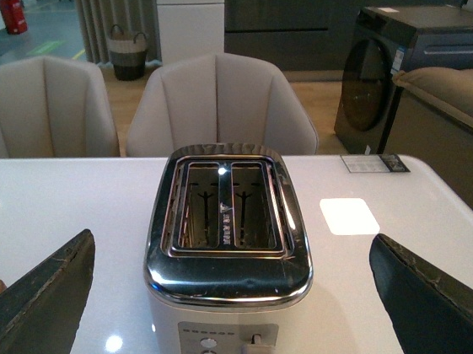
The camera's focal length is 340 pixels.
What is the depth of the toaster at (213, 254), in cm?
29.9
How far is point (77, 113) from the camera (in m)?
0.940
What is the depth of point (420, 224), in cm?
60.0
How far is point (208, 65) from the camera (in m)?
0.900
